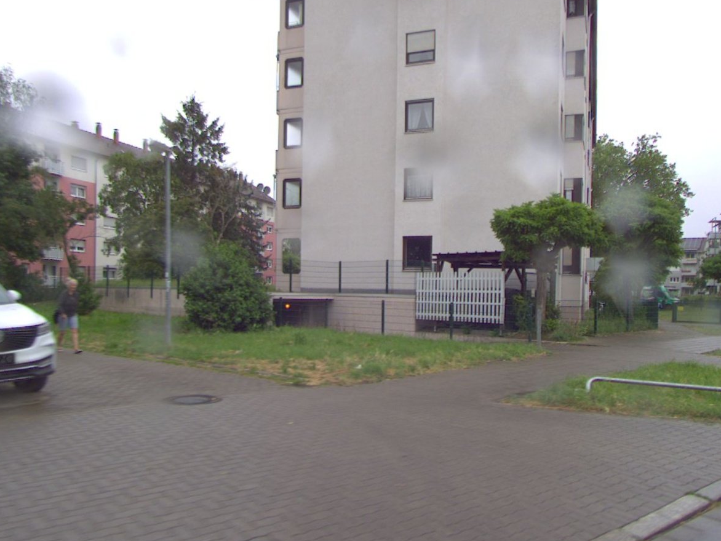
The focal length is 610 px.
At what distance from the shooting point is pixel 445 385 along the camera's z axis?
9329mm

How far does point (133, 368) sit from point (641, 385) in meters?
8.29

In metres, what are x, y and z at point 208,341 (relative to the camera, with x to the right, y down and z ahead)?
(-3.71, 1.67, 14.81)

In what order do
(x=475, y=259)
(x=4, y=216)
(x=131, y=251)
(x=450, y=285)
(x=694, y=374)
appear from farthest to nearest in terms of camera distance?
1. (x=4, y=216)
2. (x=475, y=259)
3. (x=450, y=285)
4. (x=131, y=251)
5. (x=694, y=374)

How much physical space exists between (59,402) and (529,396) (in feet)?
20.3

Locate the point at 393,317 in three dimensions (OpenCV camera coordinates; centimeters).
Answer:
(120, 166, 2221)

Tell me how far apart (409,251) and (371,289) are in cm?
625

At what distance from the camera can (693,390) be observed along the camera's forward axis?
839 cm

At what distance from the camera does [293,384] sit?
31.7ft

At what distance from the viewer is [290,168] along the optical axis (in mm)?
28875

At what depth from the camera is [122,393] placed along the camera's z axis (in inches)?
330

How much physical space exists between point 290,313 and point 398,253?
209 inches

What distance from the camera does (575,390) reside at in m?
8.16

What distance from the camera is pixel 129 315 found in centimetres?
2488

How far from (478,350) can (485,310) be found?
6.82 meters

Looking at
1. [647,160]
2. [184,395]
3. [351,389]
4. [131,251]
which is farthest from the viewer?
[647,160]

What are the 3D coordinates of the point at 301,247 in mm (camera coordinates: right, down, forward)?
(-2643, -1003, 27436)

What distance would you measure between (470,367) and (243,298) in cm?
905

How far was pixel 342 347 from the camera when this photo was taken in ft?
45.2

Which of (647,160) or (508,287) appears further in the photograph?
(647,160)

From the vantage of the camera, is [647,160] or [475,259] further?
[647,160]

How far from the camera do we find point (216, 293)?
60.6 feet
